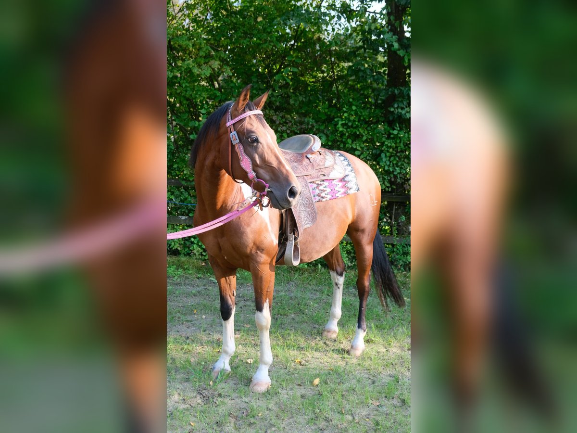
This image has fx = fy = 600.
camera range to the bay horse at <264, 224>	3.66m
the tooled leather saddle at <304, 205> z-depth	3.97m
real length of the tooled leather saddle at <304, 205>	0.92m
